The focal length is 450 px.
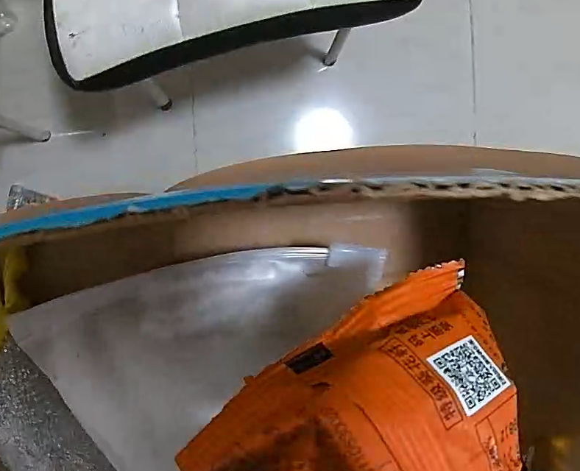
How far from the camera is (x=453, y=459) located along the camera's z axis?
72 mm

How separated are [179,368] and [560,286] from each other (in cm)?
11.5

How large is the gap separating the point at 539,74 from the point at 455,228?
96.6 centimetres

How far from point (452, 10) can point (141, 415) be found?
1000 mm

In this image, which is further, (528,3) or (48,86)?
(528,3)

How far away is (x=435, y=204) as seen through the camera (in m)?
0.178

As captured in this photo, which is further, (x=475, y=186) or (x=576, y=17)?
(x=576, y=17)

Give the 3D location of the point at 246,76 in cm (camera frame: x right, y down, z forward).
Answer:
(-9.4, -30.7, 84.0)

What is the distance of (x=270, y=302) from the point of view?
13.1 cm

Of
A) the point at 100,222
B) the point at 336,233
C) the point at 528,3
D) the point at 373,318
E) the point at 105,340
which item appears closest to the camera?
the point at 100,222

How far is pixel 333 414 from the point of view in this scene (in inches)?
2.93

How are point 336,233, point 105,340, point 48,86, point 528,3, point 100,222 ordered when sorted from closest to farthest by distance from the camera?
point 100,222 < point 105,340 < point 336,233 < point 48,86 < point 528,3

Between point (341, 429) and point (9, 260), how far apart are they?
0.137 m

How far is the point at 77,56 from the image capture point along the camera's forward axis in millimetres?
432

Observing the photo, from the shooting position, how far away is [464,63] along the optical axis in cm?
88.7

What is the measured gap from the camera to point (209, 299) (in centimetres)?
13.0

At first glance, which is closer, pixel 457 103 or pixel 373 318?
pixel 373 318

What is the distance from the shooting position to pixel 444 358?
8.3cm

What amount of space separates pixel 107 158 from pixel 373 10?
22.67 inches

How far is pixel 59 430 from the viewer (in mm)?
150

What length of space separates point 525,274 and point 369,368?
0.083m

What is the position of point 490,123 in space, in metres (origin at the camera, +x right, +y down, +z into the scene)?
(0.427, -0.265, 0.914)

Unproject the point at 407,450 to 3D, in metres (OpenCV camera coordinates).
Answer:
(0.020, 0.037, 0.070)
